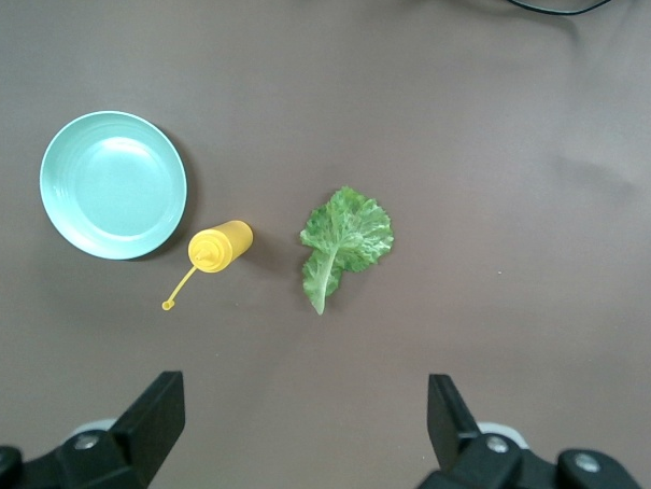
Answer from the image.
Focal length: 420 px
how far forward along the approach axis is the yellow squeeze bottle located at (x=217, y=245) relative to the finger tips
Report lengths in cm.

Looks like 28.6 centimetres.

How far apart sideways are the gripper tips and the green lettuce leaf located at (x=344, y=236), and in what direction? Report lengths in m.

Maybe 0.025 metres to the right.

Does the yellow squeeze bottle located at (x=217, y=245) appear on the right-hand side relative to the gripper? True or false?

False

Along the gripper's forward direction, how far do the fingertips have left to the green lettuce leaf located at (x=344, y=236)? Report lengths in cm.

41.0 centimetres along the approach axis.

